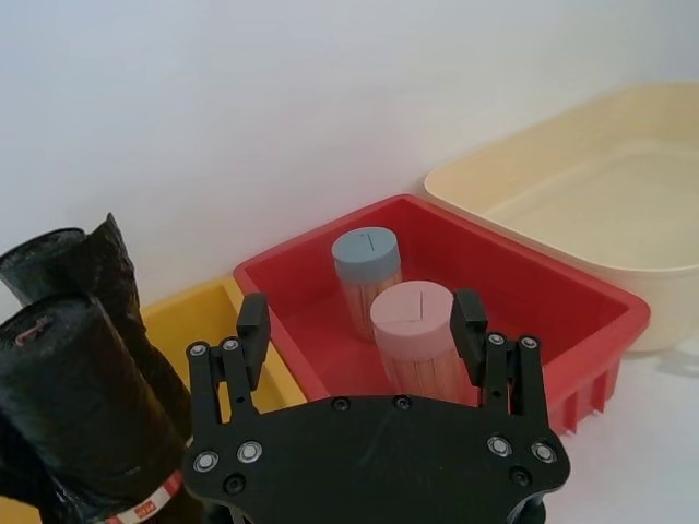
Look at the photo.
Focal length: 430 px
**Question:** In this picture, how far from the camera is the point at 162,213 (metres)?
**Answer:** 0.337 metres.

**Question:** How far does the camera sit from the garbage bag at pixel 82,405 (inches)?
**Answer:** 6.3 inches.

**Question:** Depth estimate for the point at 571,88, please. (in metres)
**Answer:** 0.481 metres.

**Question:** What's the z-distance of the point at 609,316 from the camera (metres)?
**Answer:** 0.247 metres.

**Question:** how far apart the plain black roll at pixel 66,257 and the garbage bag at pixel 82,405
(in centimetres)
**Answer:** 9.6 centimetres.

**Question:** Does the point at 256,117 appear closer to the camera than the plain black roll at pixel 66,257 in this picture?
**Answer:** Nope.

